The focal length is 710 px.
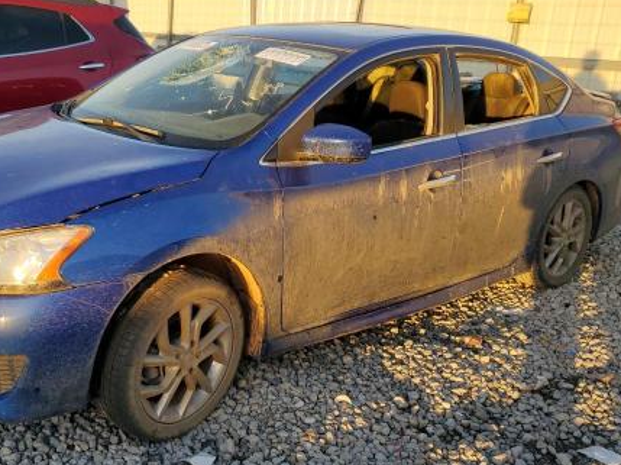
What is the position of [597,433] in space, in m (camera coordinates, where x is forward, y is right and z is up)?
(3.35, 1.30, -0.92)

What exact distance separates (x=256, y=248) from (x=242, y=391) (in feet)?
2.57

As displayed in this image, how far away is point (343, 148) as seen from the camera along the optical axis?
10.1ft

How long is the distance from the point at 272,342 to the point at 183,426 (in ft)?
1.81

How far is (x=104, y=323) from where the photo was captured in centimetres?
252

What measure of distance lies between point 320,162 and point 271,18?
42.5ft

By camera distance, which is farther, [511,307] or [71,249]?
[511,307]

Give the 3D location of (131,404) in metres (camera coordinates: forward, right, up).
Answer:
(2.68, -0.69, -0.67)

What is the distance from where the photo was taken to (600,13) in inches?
395

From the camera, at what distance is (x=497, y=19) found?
439 inches

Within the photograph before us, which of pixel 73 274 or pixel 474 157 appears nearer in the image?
pixel 73 274

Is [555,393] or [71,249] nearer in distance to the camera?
[71,249]

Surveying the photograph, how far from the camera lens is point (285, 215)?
3044 millimetres

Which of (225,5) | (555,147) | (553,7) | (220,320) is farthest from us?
(225,5)

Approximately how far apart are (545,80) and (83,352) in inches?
137

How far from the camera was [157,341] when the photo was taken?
274cm

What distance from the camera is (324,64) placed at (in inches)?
135

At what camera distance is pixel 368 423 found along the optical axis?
3.20m

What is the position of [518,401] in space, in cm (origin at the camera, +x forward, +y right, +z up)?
(355, 101, -83)

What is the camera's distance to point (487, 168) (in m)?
3.99

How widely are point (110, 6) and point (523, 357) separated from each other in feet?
16.1

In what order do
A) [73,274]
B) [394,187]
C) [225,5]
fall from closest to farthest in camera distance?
1. [73,274]
2. [394,187]
3. [225,5]

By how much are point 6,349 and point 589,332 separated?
3.39m
